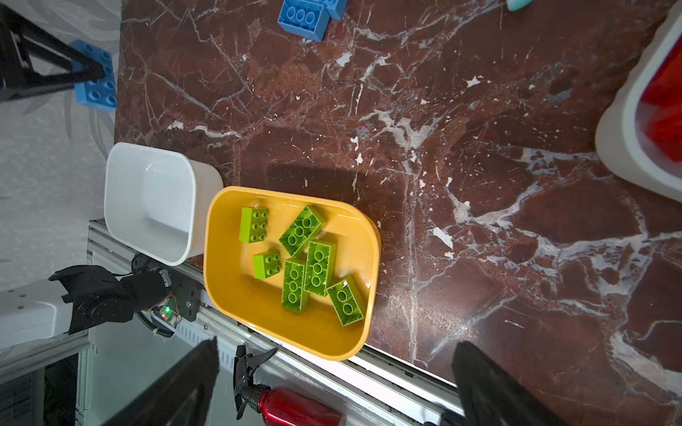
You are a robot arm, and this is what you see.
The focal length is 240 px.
<question>The blue brick seen at [96, 93] vs the yellow container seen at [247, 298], closer to tool tip?</question>
<answer>The closer one is the yellow container.</answer>
